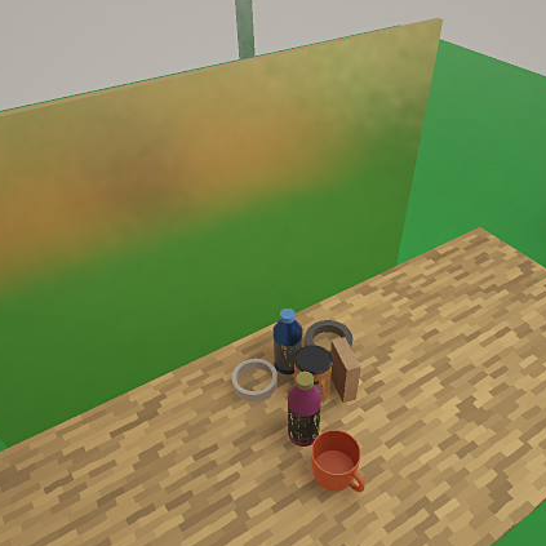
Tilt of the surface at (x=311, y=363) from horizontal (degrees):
0
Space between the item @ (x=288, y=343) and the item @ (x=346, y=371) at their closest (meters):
0.06
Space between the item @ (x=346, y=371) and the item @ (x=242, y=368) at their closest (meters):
0.11
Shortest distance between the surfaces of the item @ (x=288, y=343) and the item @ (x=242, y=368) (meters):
0.01
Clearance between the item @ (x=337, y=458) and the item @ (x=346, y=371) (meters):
0.11
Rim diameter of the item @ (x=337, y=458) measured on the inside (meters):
0.08
